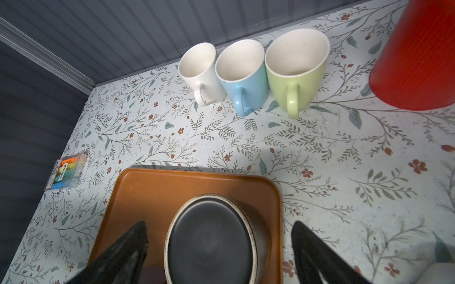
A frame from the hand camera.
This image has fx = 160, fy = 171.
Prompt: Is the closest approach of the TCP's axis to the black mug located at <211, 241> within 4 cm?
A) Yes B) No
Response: B) No

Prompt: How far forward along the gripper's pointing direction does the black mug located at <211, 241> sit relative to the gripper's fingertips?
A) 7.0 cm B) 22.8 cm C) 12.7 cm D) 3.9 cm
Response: D) 3.9 cm

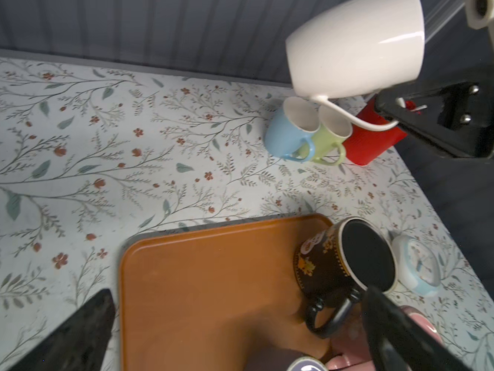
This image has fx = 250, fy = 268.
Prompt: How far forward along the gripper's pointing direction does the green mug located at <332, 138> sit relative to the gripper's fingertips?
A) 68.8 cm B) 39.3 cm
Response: B) 39.3 cm

